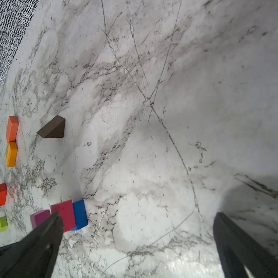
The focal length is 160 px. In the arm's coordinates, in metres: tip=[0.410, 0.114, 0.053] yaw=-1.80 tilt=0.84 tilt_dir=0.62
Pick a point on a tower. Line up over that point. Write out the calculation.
Tower: pixel (66, 214)
Spot straight below the gripper: (168, 202)
Offset right in the image: about -0.120 m
Offset up in the image: about -0.033 m
Image right, in the arm's axes = (cos(yaw), sin(yaw)) = (cos(-1.80), sin(-1.80)) = (-0.227, -0.974)
Image up, in the arm's axes = (-sin(yaw), cos(yaw)) = (0.974, -0.227)
Move = offset right * image right + offset up * image up = -0.120 * (-0.227, -0.974) + (-0.033) * (0.974, -0.227) = (-0.005, 0.124) m
New position = tip + move = (0.410, 0.114) + (-0.005, 0.124) = (0.405, 0.238) m
Length of the move = sqrt((-0.005)^2 + 0.124^2) = 0.124 m
Lined up before moving (within 0.02 m)? 0.124 >= 0.02, so no
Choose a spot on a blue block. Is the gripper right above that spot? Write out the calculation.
Blue block: pixel (80, 214)
Spot straight below the gripper: (168, 202)
Offset right in the image: about -0.119 m
Offset up in the image: about -0.038 m
Image right, in the arm's axes = (cos(yaw), sin(yaw)) = (cos(-1.80), sin(-1.80)) = (-0.227, -0.974)
Image up, in the arm's axes = (-sin(yaw), cos(yaw)) = (0.974, -0.227)
Move = offset right * image right + offset up * image up = -0.119 * (-0.227, -0.974) + (-0.038) * (0.974, -0.227) = (-0.010, 0.125) m
New position = tip + move = (0.410, 0.114) + (-0.010, 0.125) = (0.400, 0.239) m
Length of the move = sqrt((-0.010)^2 + 0.125^2) = 0.125 m
Lined up (within 0.02 m)? 0.125 >= 0.02, so no
